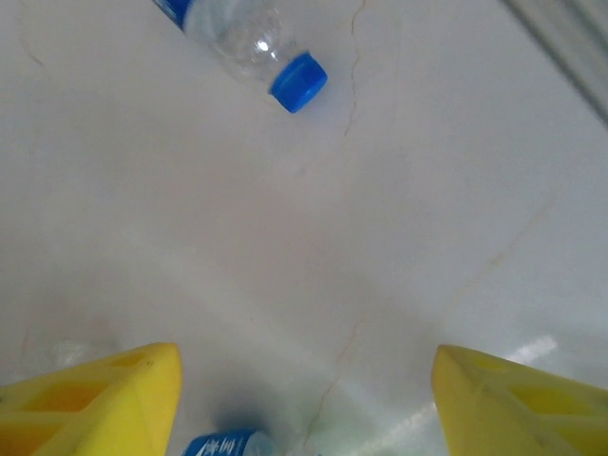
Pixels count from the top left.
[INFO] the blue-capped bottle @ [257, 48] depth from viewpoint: 20.8 centimeters
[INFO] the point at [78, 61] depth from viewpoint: 26.2 centimeters
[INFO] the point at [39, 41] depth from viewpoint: 26.6 centimeters
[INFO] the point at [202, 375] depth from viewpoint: 27.7 centimeters
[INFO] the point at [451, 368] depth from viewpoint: 8.3 centimeters
